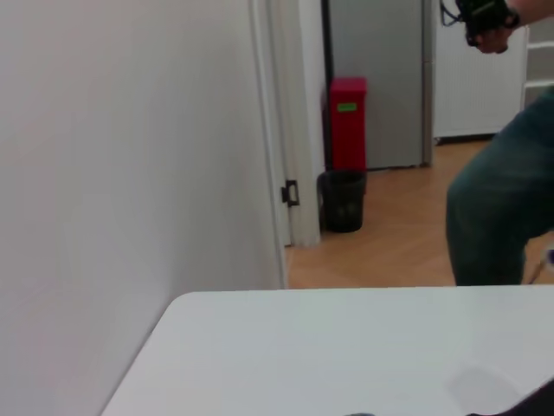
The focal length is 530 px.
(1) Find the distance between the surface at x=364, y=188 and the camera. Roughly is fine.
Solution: 98 inches
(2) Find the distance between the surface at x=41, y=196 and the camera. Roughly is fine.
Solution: 18 inches
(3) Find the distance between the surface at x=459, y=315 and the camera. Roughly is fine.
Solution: 24 inches
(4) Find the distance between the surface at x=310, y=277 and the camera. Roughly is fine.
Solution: 89 inches
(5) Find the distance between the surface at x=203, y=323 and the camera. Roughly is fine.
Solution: 26 inches
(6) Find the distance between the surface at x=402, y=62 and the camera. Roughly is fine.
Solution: 120 inches
